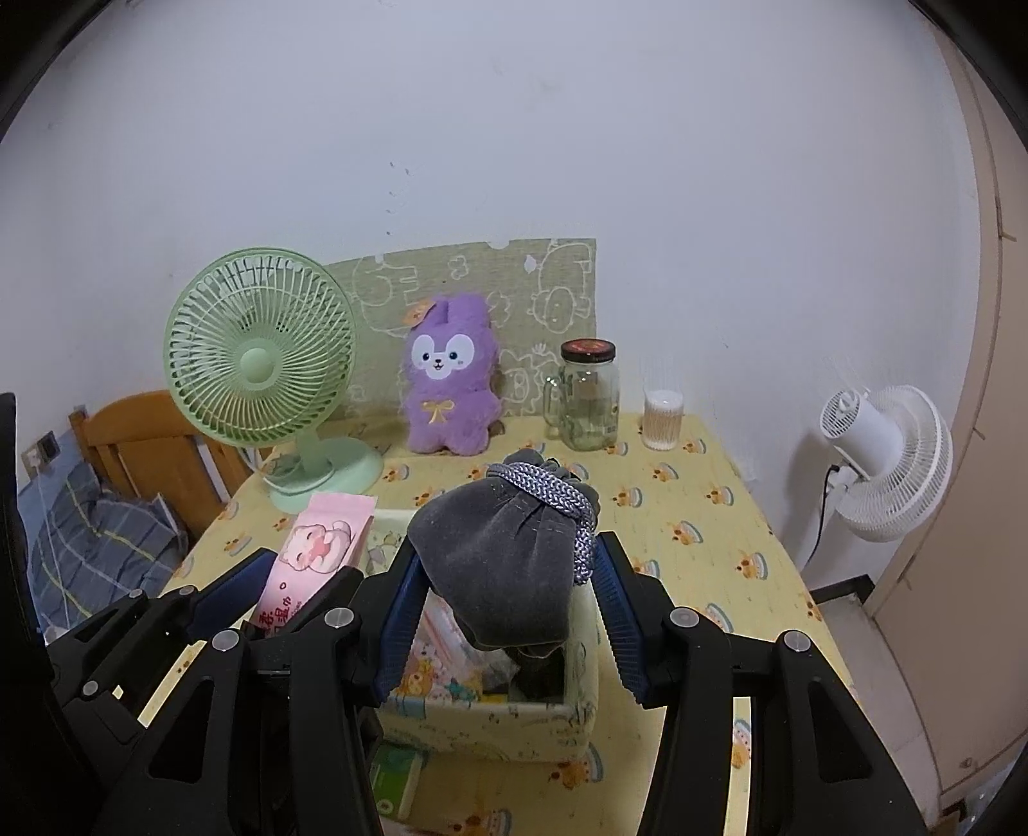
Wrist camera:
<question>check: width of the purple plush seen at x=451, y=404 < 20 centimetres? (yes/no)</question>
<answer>yes</answer>
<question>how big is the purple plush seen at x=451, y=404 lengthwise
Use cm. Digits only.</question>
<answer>22.3</answer>
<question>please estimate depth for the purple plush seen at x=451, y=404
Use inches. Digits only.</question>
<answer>20.5</answer>
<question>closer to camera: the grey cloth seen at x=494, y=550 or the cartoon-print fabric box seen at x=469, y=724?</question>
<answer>grey cloth</answer>
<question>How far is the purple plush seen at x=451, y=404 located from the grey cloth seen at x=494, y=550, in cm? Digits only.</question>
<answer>43.2</answer>
